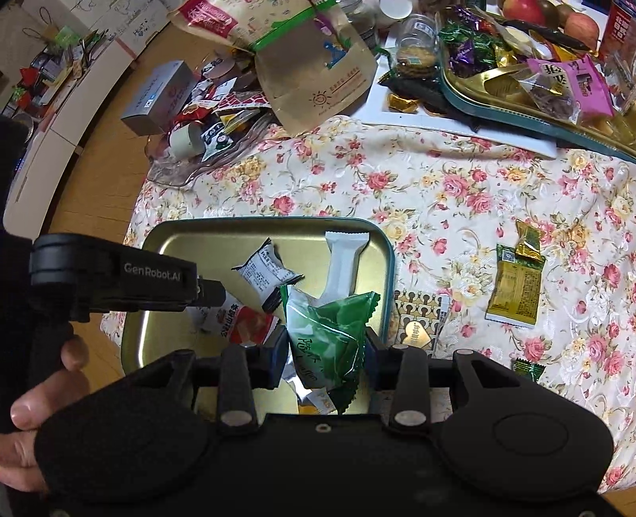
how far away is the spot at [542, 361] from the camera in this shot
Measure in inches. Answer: 8.1 inches.
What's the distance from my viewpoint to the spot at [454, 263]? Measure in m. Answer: 0.257 meters.
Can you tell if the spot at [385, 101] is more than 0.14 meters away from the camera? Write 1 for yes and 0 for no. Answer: 1
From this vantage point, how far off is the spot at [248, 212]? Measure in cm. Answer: 33.8 centimeters.
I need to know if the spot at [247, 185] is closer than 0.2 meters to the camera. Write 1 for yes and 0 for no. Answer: 0
